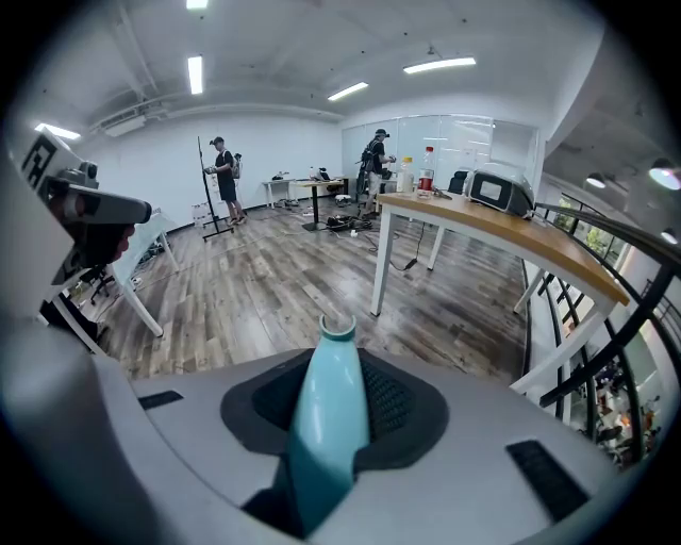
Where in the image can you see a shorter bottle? (404, 176)
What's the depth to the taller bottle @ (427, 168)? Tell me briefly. Looks like 57 centimeters.
